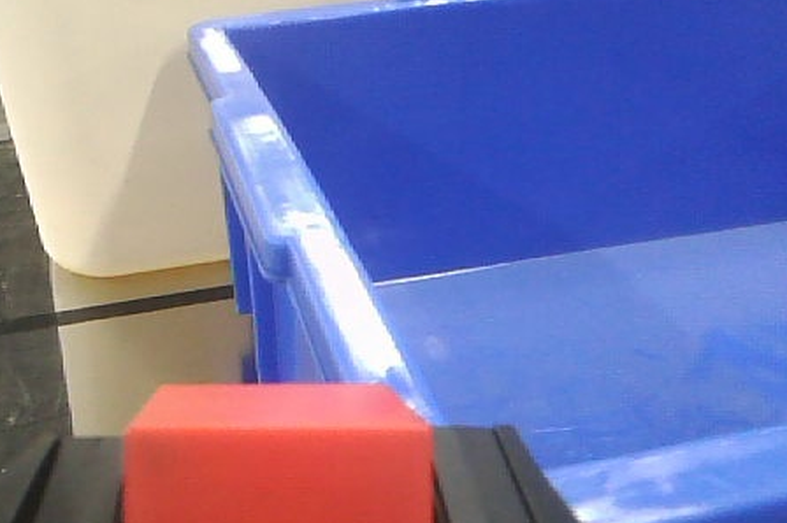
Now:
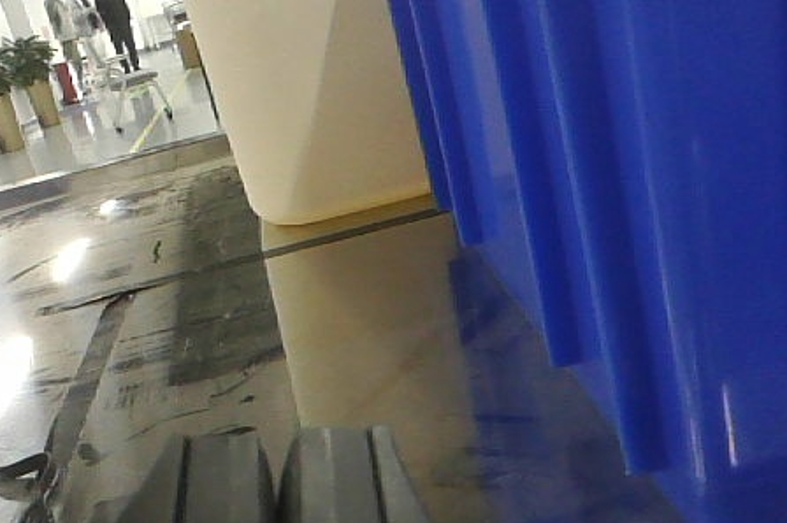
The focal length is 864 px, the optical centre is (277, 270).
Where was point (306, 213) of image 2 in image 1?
[104, 268]
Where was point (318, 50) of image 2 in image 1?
[133, 121]
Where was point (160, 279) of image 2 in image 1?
out of view
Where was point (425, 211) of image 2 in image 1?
[224, 291]
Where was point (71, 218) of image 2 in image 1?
out of view
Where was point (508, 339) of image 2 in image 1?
hidden
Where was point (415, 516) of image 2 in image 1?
on the gripper
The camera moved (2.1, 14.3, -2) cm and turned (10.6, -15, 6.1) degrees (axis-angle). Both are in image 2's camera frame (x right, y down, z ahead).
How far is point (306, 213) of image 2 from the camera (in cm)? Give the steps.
Same point in image 1: (104, 268)
Lens distortion: small
With the camera's turn undone = (104, 268) rotated by (-10.6, 15, -6.1) degrees = (341, 435)
Shift in y = 435 - 213 = 222 px
Pixels from centre = 435 - 270 = 165 px
Depth = (focal length * move down - pixels from centre * move ahead) / shift = (864 * 14.3 - 165 * (-2)) / 222 = (12355.2 - (-330)) / 222 = 12685.2 / 222 = 57.1 cm
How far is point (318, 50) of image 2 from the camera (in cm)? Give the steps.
Same point in image 1: (133, 121)
Lens distortion: small
With the camera's turn undone = (133, 121) rotated by (-10.6, 15, -6.1) degrees = (355, 287)
Shift in y = 287 - 50 = 237 px
Pixels from centre = 287 - 270 = 17 px
Depth = (focal length * move down - pixels from centre * move ahead) / shift = (864 * 14.3 - 17 * (-2)) / 237 = (12355.2 - (-34)) / 237 = 12389.2 / 237 = 52.3 cm
